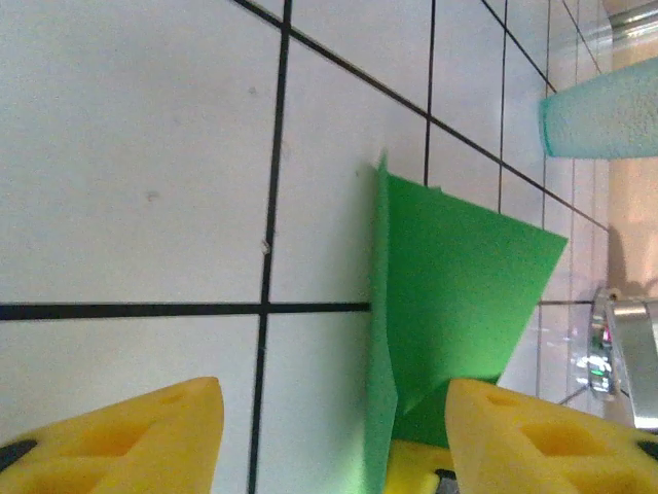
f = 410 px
How far do the arm's fingertips sit from the bright green paper sheet located at (455, 314)?
(A) 4.1 inches
(B) 6.4 inches
-> (A)
